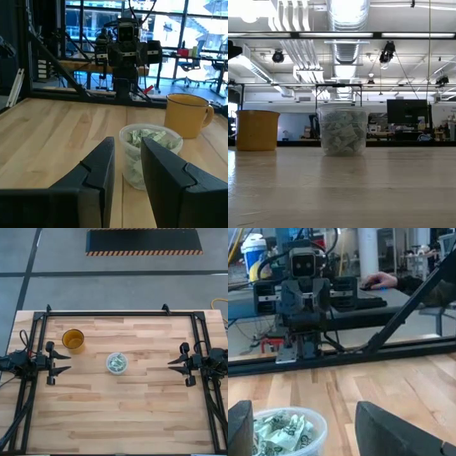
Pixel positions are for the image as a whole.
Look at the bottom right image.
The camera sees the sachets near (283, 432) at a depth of 28 cm.
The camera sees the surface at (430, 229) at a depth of 367 cm.
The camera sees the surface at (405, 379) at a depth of 49 cm.
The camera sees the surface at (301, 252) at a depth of 52 cm.
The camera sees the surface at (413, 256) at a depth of 355 cm.
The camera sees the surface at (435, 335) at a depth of 72 cm.
